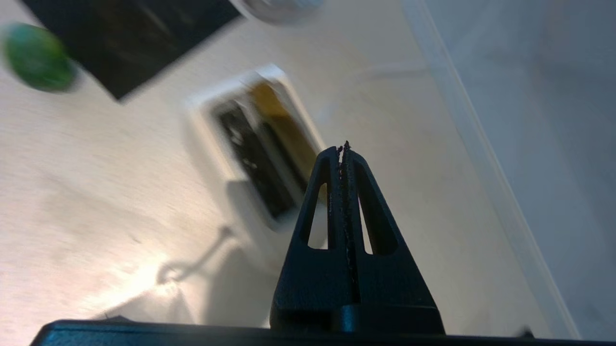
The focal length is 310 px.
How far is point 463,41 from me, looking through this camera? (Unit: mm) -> 587
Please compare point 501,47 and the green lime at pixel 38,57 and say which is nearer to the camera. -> green lime at pixel 38,57
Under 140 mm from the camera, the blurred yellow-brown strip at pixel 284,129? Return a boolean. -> false
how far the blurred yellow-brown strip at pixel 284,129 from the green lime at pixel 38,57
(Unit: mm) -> 302
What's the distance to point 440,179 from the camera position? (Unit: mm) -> 595
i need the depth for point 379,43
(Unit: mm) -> 612
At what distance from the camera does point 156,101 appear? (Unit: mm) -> 446
